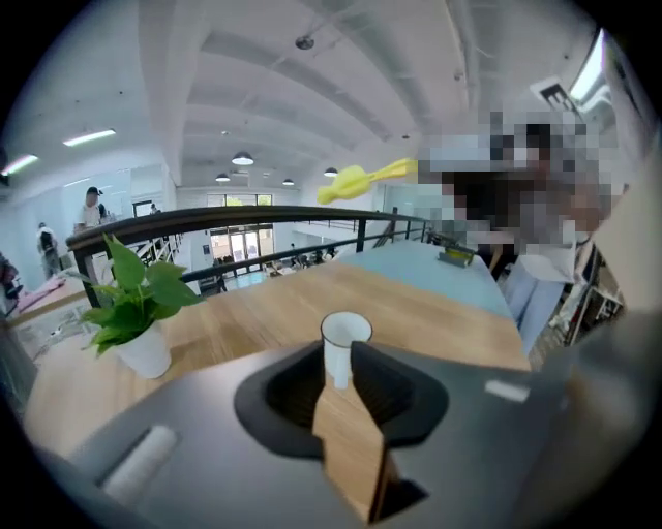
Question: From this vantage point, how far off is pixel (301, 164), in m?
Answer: Around 6.192m.

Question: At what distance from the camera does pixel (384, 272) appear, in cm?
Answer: Approximately 71.3cm.

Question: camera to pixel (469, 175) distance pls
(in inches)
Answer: The depth is 4.1in.

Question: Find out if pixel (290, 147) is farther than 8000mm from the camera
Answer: no

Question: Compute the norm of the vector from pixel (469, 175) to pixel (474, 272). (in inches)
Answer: Best guess: 39.5in.

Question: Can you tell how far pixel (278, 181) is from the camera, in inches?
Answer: 248.2in or so.

